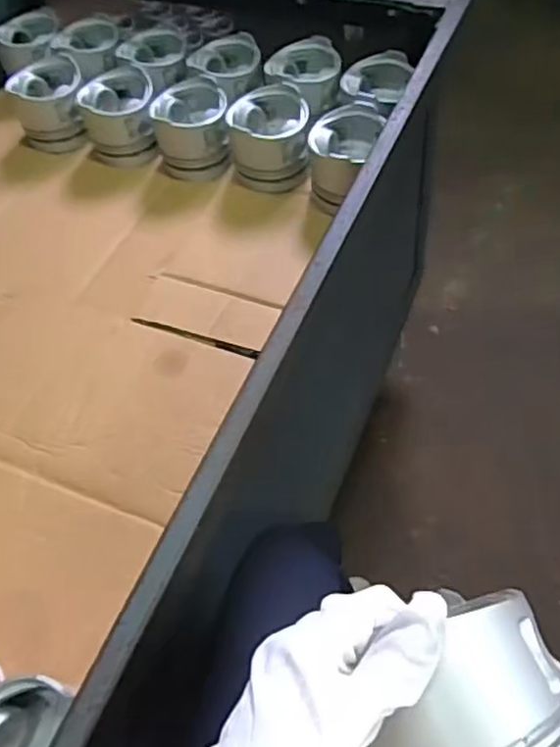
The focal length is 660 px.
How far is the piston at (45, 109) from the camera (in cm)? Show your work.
Endpoints: (48, 55), (49, 152)
Actual span ≈ 14.0 cm
Apparent span = √((49 − 48)² + (152 − 55)²) = 97 px
Distance = focal length × actual span ÷ apparent span = 660 × 14.0 ÷ 97 = 95.3 cm
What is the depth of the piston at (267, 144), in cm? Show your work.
Endpoints: (269, 84), (269, 193)
Actual span ≈ 14.1 cm
Apparent span = 193 − 84 = 109 px
Distance = focal length × actual span ÷ apparent span = 660 × 14.1 ÷ 109 = 85.4 cm
